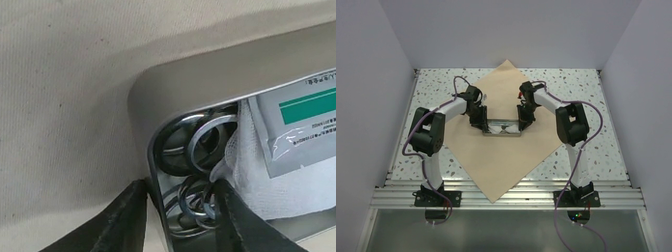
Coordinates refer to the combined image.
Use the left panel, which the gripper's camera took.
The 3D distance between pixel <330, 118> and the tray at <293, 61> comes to 3 cm.
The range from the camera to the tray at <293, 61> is 12 cm.
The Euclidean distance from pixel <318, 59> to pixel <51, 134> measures 9 cm.
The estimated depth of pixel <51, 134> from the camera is 13 cm.
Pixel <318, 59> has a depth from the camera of 12 cm.
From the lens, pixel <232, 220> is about 10 cm away.
